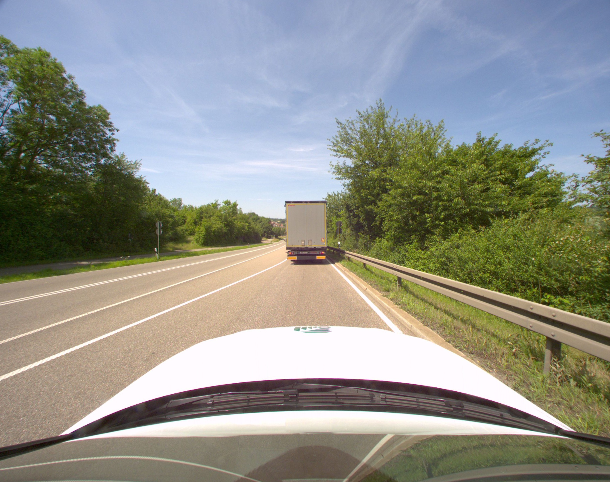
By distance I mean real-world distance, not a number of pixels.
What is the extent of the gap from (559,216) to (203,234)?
5045 centimetres

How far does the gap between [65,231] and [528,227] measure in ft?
98.3

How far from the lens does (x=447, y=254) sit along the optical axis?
25.4 ft

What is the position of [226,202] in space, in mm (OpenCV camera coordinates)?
(-26335, -11782, 72566)

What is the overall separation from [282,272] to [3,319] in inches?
316

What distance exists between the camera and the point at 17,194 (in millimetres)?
16770

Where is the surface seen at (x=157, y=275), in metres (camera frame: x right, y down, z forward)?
(-7.12, 1.67, 10.71)

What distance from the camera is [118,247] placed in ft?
81.4

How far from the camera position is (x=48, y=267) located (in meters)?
15.2

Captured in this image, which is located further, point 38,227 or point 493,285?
point 38,227

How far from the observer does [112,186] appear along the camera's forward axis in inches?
872

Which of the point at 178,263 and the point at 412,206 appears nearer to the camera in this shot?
the point at 412,206

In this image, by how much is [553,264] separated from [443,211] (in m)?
4.08

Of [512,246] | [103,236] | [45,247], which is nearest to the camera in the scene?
[512,246]

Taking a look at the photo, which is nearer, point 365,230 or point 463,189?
point 463,189

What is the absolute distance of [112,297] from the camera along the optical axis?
252 inches

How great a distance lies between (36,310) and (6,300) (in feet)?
7.49

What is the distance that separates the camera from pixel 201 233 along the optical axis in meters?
47.1

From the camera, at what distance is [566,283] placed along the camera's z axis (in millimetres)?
4628

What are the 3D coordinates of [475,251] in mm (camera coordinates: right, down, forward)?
(4818, 334, 6610)

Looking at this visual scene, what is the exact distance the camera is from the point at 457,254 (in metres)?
6.95

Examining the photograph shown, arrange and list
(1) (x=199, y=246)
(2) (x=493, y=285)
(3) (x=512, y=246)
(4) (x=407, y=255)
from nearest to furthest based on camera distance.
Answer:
(3) (x=512, y=246) < (2) (x=493, y=285) < (4) (x=407, y=255) < (1) (x=199, y=246)

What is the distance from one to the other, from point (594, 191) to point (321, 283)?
256 inches
